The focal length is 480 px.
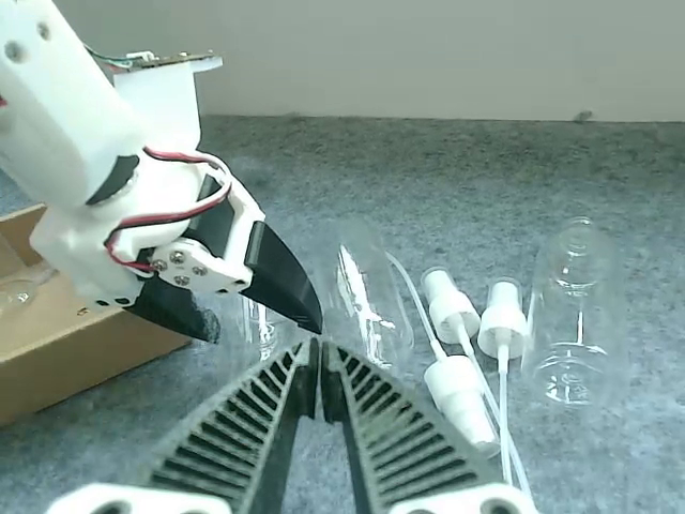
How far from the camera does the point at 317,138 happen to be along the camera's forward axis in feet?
1.463

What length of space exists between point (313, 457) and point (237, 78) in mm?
391

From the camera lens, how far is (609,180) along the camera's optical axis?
1.104ft

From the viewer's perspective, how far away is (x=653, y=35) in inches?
13.70

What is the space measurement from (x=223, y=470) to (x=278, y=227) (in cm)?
27.3

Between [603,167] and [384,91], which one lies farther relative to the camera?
[384,91]

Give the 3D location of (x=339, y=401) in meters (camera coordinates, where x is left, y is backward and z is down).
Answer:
(0.003, -0.112, 0.033)

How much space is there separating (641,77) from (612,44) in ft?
0.117

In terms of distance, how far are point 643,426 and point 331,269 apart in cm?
18.3

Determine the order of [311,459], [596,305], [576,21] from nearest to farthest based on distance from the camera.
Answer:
[311,459] < [596,305] < [576,21]

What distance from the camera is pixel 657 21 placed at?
0.341m

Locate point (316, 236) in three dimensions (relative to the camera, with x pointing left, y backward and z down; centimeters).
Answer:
(2.7, -33.5, -1.5)

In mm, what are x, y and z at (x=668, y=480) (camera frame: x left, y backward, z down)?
(-122, -186, 87)

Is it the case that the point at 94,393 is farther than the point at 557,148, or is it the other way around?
the point at 557,148

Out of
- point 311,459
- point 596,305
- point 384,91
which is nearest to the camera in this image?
point 311,459

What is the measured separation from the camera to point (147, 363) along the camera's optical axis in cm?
26.7

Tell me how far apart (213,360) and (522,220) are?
0.694 ft

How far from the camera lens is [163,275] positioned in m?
0.179

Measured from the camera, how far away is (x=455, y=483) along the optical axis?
81 millimetres

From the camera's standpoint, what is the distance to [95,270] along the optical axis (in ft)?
0.582

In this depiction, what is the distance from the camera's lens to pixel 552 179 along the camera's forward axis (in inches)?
13.67

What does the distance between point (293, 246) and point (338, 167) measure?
0.338ft

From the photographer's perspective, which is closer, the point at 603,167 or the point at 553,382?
the point at 553,382
